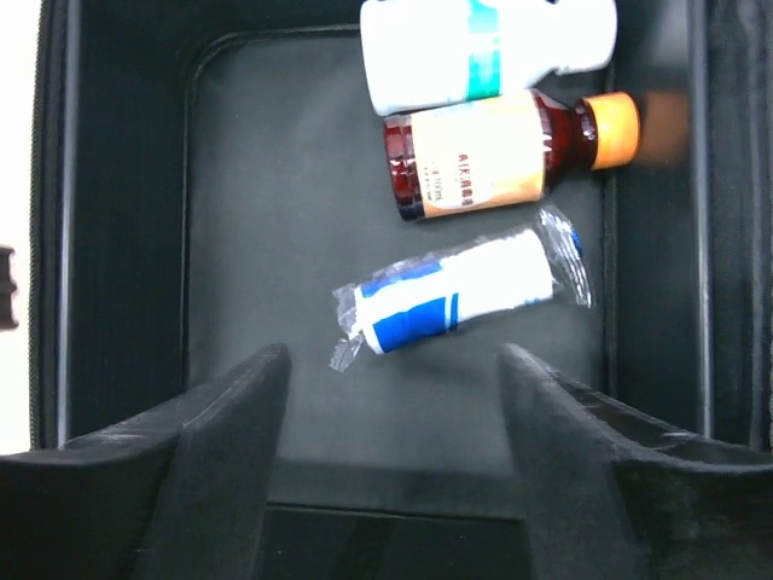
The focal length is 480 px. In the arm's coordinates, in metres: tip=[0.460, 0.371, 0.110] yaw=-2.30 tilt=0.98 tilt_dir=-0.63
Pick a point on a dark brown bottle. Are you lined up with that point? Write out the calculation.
Dark brown bottle: pixel (474, 156)
Spot straight below the gripper: (418, 351)
Error right in the image ≈ 0.028 m
Error up in the image ≈ 0.074 m
Image right, in the arm's axes = (cos(yaw), sin(yaw)) = (cos(-2.30), sin(-2.30)) = (-0.666, -0.746)
Image up, in the arm's axes = (-sin(yaw), cos(yaw)) = (0.746, -0.666)
Move = error right * image right + error up * image up = 0.028 * (-0.666, -0.746) + 0.074 * (0.746, -0.666) = (0.037, -0.070) m
New position = tip + move = (0.460, 0.371) + (0.037, -0.070) = (0.497, 0.301) m
Distance to move = sqrt(0.037^2 + (-0.070)^2) = 0.079 m
Lined up (within 0.02 m)? 0.079 >= 0.02, so no
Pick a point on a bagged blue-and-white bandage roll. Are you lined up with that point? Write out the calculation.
Bagged blue-and-white bandage roll: pixel (414, 301)
Spot straight below the gripper: (418, 351)
Error right in the image ≈ 0.003 m
Error up in the image ≈ 0.021 m
Image right, in the arm's axes = (cos(yaw), sin(yaw)) = (cos(-2.30), sin(-2.30)) = (-0.666, -0.746)
Image up, in the arm's axes = (-sin(yaw), cos(yaw)) = (0.746, -0.666)
Move = error right * image right + error up * image up = 0.003 * (-0.666, -0.746) + 0.021 * (0.746, -0.666) = (0.014, -0.016) m
New position = tip + move = (0.460, 0.371) + (0.014, -0.016) = (0.474, 0.355) m
Distance to move = sqrt(0.014^2 + (-0.016)^2) = 0.021 m
Lined up (within 0.02 m)? 0.021 >= 0.02, so no
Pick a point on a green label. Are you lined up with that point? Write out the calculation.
Green label: pixel (484, 83)
Spot straight below the gripper: (418, 351)
Error right in the image ≈ 0.032 m
Error up in the image ≈ 0.105 m
Image right, in the arm's axes = (cos(yaw), sin(yaw)) = (cos(-2.30), sin(-2.30)) = (-0.666, -0.746)
Image up, in the arm's axes = (-sin(yaw), cos(yaw)) = (0.746, -0.666)
Move = error right * image right + error up * image up = 0.032 * (-0.666, -0.746) + 0.105 * (0.746, -0.666) = (0.057, -0.094) m
New position = tip + move = (0.460, 0.371) + (0.057, -0.094) = (0.517, 0.277) m
Distance to move = sqrt(0.057^2 + (-0.094)^2) = 0.110 m
Lined up (within 0.02 m)? 0.110 >= 0.02, so no
